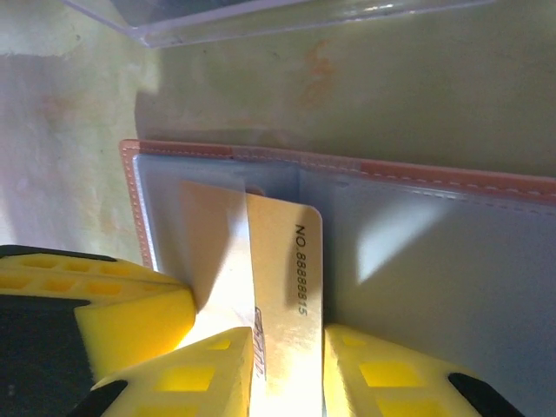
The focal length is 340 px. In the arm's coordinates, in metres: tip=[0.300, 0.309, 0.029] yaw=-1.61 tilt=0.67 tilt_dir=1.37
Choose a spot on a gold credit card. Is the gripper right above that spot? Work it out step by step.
Gold credit card: at (291, 278)
Where the gripper would land: (287, 341)
Offset right in the image ≈ 0.002 m
Offset up in the image ≈ 0.020 m
Image right, in the arm's axes = (cos(yaw), sin(yaw)) = (cos(-1.61), sin(-1.61)) = (-0.039, -0.999)
Image up, in the arm's axes = (-sin(yaw), cos(yaw)) = (0.999, -0.039)
Move = offset right · image right + offset up · image up = 0.002 · (-0.039, -0.999) + 0.020 · (0.999, -0.039) = (0.020, -0.003) m
New position = tip + move = (0.300, 0.309) + (0.020, -0.003) = (0.320, 0.306) m
Distance to move = √(0.020² + (-0.003)²) = 0.02022 m
Lined up (within 0.02 m)? 0.02022 ≥ 0.02, so no
